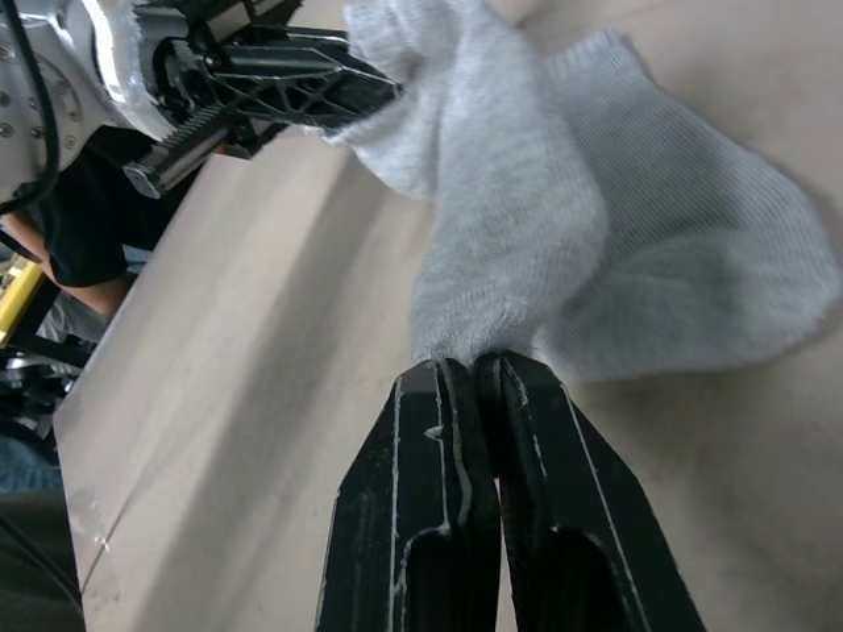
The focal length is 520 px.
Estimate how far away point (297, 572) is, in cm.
19.6
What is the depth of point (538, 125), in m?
0.128
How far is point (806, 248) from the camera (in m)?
0.118
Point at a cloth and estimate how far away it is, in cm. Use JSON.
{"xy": [551, 200], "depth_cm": 11.2}
